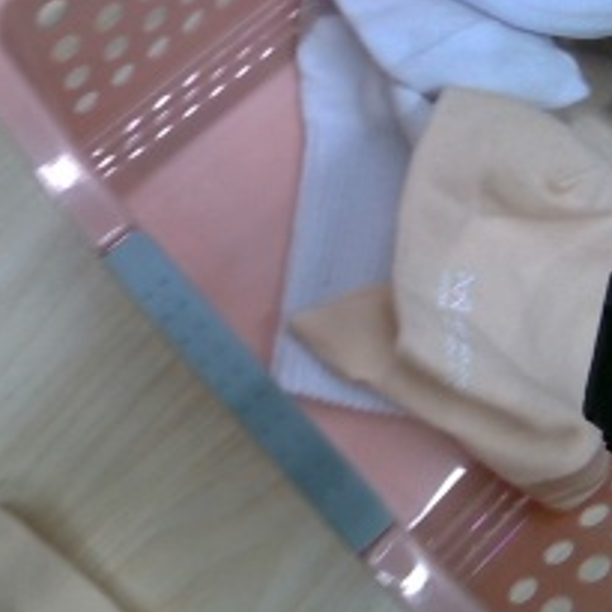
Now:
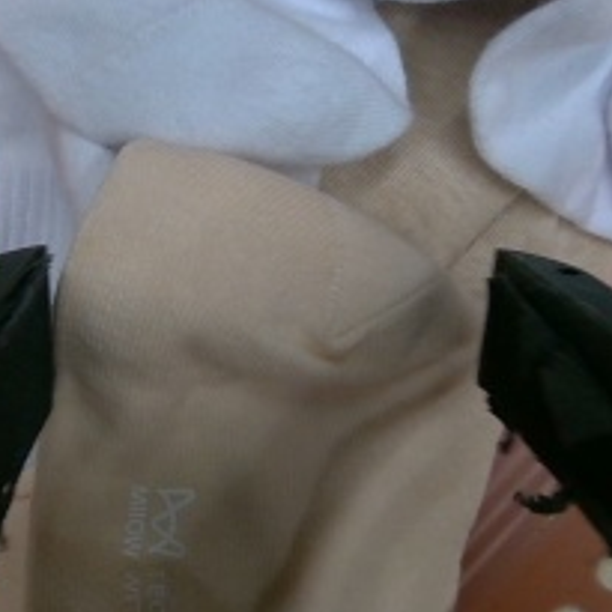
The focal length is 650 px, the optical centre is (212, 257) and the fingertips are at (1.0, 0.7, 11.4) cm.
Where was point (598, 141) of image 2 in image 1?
out of view
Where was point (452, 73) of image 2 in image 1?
[600, 80]
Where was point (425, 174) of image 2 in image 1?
[590, 131]
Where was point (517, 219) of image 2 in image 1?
out of view
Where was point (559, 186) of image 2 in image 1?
out of view
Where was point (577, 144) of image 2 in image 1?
out of view
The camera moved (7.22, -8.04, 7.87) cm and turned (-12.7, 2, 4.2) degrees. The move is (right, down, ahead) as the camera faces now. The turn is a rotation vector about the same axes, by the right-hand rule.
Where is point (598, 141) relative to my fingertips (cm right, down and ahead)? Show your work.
In image 1: out of view, so can't triangulate
Depth by eye ≈ 12.7 cm
Right of the camera = (x - centre x) × depth / focal length = (598 - 212) × 12.7 / 650 = 7.5 cm
Down from the camera = (y - centre y) × depth / focal length = (141 - 257) × 12.7 / 650 = -2.3 cm
From the fingertips = (right, down, depth) - fingertips = (7.5, -2.3, 12.7) - (1.0, 0.7, 11.4) = (6.5, -3.0, 1.3) cm
Between the fingers? no
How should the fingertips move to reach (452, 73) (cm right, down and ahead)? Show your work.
In image 1: (600, 80)
Lens distortion: small
Corrected for the turn = (600, 80) rotated by (12.7, -2, -4.2) degrees = (585, -112)
Disparity in y = -112 - 73 = -185 px
Pixels from centre = -112 - 257 = -369 px
Depth = (focal length × move down - pixels from centre × move ahead) / disparity = (650 × (-8.04) - (-369) × 7.87) / (-185) = (-5226 - (-2904.03)) / (-185) = -2321.97 / (-185) = 12.6 cm
Right of the camera = (x - centre x) × depth / focal length = (452 - 212) × 12.6 / 650 = 4.7 cm
Down from the camera = (y - centre y) × depth / focal length = (73 - 257) × 12.6 / 650 = -3.6 cm
From the fingertips = (right, down, depth) - fingertips = (4.7, -3.6, 12.6) - (1.0, 0.7, 11.4) = (3.7, -4.3, 1.2) cm
Between the fingers? no
